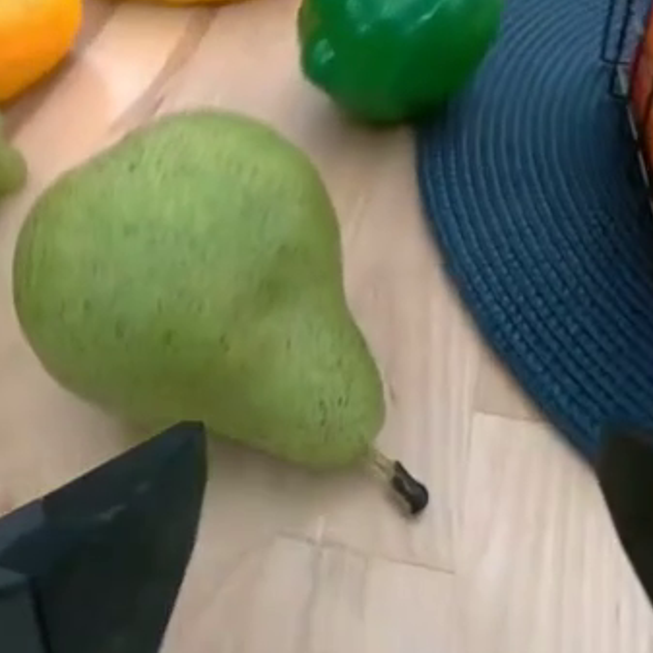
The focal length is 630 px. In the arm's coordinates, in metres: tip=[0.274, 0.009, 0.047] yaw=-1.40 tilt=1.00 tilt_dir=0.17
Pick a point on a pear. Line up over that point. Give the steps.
Pear: pixel (188, 324)
Going straight down, the gripper lands at: (379, 552)
Error right in the picture: about -0.041 m
Error up in the picture: about 0.026 m
Picture right, in the arm's axes = (cos(yaw), sin(yaw)) = (cos(-1.40), sin(-1.40)) = (0.170, -0.985)
Picture up, in the arm's axes = (-sin(yaw), cos(yaw)) = (0.985, 0.170)
Move = error right * picture right + error up * picture up = -0.041 * (0.170, -0.985) + 0.026 * (0.985, 0.170) = (0.019, 0.045) m
Goal = tip + move = (0.274, 0.009) + (0.019, 0.045) = (0.293, 0.054) m
Length of the move = sqrt(0.019^2 + 0.045^2) = 0.049 m
Already lined up (within 0.02 m)? 0.049 >= 0.02, so no
